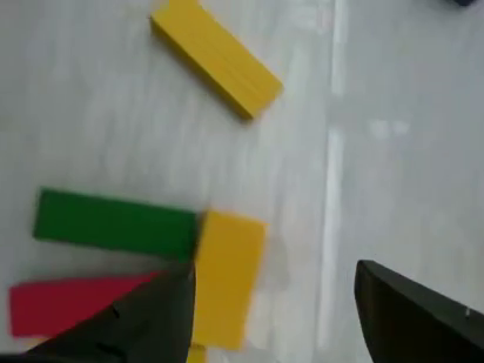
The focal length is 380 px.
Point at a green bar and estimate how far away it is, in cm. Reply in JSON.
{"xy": [114, 223], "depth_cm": 18.1}
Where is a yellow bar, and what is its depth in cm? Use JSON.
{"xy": [226, 276], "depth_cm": 17.3}
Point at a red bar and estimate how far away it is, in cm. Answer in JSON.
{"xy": [75, 307], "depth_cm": 17.8}
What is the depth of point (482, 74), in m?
0.23
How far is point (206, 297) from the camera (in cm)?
17.2
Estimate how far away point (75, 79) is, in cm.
19.4
